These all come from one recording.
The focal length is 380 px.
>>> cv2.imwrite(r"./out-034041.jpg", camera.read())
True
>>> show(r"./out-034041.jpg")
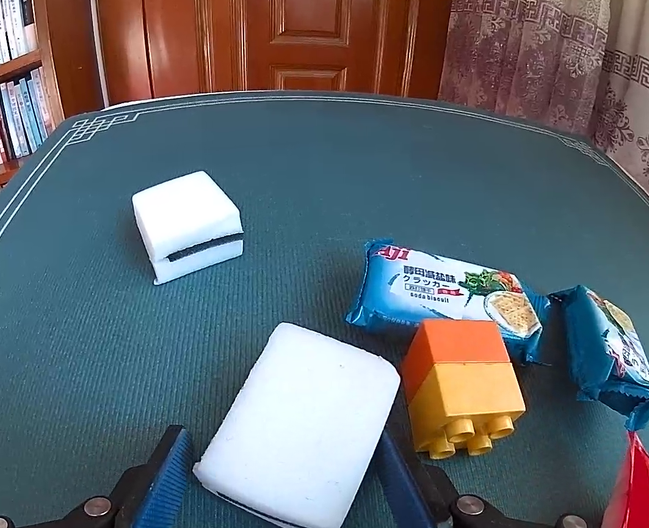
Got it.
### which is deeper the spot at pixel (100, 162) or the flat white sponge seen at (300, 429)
The spot at pixel (100, 162).

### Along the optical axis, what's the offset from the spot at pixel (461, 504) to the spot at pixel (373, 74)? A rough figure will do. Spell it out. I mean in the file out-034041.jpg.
Eighty-two centimetres.

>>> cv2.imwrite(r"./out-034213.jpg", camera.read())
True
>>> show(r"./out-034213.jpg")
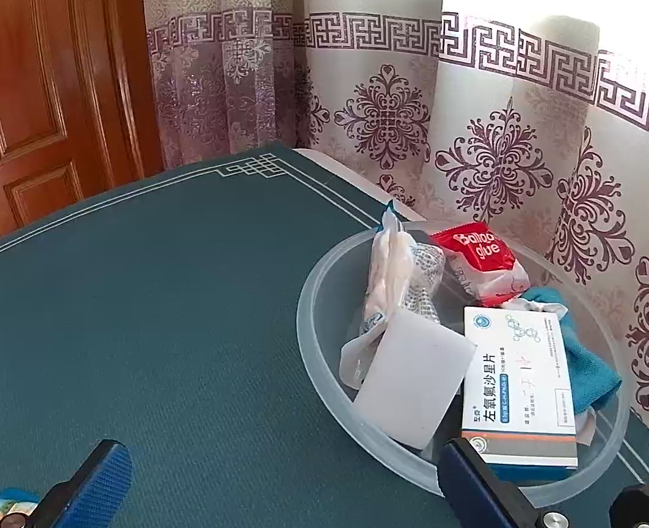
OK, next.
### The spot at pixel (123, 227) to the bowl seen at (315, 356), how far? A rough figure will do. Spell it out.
Twenty-seven centimetres.

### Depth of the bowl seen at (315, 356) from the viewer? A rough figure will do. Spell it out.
Eighteen centimetres.

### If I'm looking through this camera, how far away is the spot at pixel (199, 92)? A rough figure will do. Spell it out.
Forty-eight centimetres.

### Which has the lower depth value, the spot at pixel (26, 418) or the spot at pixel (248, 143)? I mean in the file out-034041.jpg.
The spot at pixel (26, 418).

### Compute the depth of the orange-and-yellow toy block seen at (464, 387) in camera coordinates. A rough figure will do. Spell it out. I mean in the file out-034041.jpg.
Eleven centimetres.

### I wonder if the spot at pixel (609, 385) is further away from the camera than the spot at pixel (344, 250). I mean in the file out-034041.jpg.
Nope.

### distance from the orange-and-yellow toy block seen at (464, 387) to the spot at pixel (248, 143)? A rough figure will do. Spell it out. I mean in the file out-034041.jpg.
Twenty-six centimetres.

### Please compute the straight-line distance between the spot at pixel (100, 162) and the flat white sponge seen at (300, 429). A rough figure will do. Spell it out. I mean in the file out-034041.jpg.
Twenty-nine centimetres.

